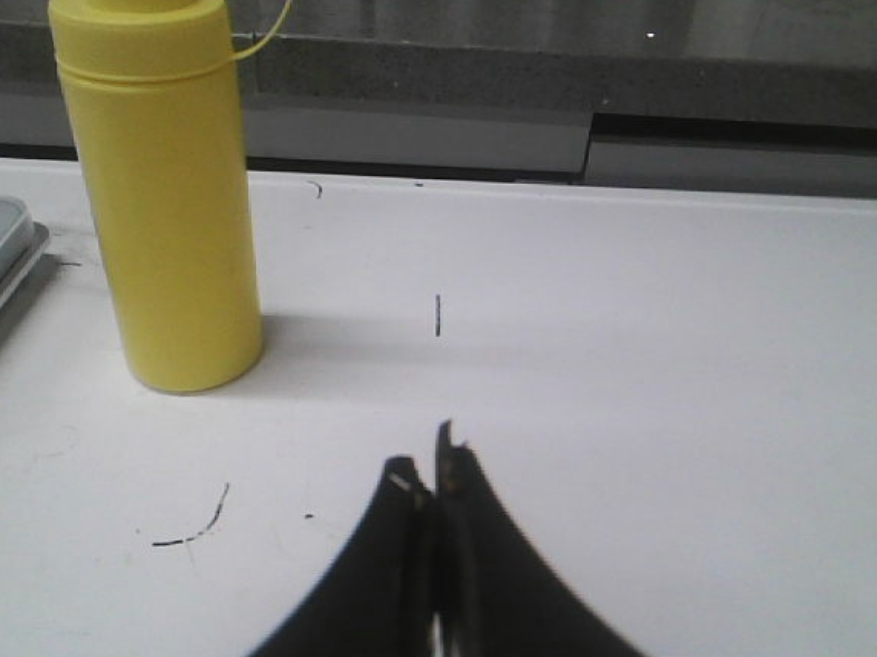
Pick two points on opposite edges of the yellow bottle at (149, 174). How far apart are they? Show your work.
Actual span ~ 5.8 cm
Edges: (86, 185), (244, 158)
Span in pixels = sqrt((244 - 86)**2 + (185 - 158)**2) = 160 px
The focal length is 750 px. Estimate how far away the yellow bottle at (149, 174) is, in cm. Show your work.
Distance = focal length * actual span / span in pixels = 750 * 5.8 / 160 = 27.2 cm
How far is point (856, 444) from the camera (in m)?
0.336
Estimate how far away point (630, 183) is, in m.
0.549
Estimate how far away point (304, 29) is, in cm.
49.3
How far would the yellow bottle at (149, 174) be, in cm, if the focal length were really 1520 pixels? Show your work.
Distance = focal length * actual span / span in pixels = 1520 * 5.8 / 160 = 55.1 cm
